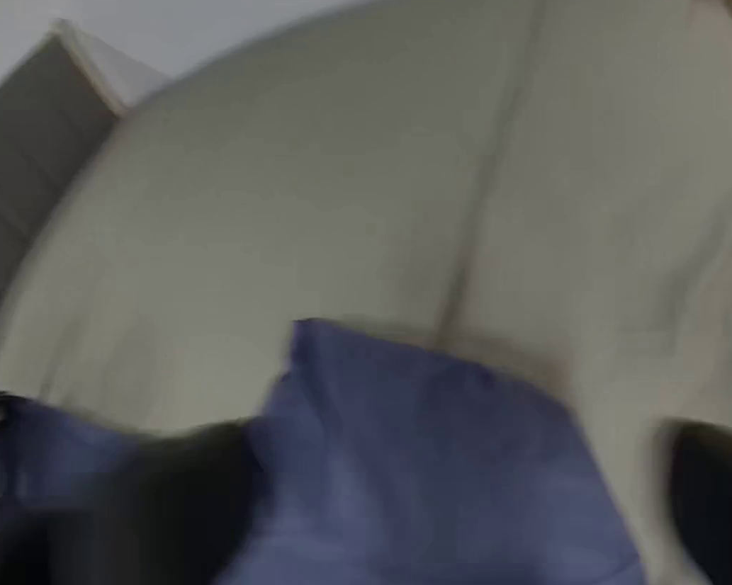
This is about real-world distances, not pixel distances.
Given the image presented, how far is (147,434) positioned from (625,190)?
1.390ft

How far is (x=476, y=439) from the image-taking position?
194 mm

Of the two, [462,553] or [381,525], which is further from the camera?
[381,525]

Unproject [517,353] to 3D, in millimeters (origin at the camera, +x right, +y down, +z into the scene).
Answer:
(85, 36, 216)

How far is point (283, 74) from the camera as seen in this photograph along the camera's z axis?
586mm

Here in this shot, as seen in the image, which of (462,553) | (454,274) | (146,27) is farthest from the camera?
(146,27)

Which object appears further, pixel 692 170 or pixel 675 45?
pixel 675 45

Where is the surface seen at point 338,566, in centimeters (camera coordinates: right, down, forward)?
(-2.3, 15.3, 19.6)

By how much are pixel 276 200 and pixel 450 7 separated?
424 millimetres

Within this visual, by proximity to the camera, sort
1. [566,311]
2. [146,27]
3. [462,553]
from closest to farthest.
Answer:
1. [462,553]
2. [566,311]
3. [146,27]

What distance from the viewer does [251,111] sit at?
1.806 feet

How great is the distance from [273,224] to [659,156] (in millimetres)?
338

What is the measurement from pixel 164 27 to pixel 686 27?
1.13 metres

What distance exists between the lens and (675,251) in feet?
0.65

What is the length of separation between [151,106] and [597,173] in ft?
3.42

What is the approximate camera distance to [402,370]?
0.23 metres

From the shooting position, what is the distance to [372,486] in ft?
0.67

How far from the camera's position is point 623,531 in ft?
0.48

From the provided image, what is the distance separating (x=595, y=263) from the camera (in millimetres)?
219

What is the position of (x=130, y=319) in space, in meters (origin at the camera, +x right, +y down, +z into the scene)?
(-0.261, 0.034, 0.402)

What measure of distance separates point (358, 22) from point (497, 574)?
2.502 ft

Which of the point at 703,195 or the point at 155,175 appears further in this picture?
the point at 155,175

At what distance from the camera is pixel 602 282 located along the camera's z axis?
0.21 meters
